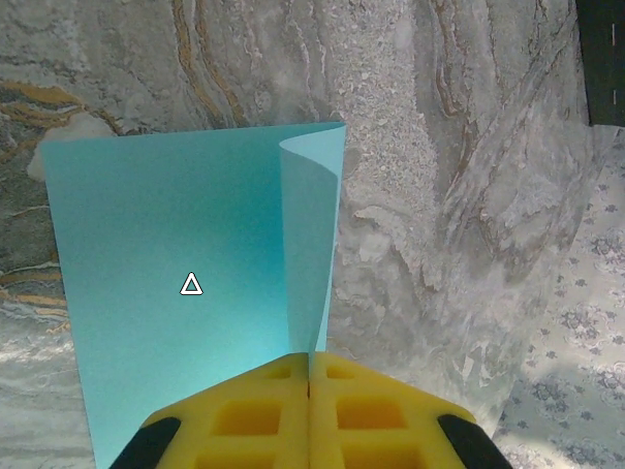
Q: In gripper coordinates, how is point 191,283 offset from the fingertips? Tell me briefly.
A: 3 centimetres left, 0 centimetres up and 3 centimetres forward, gripper frame.
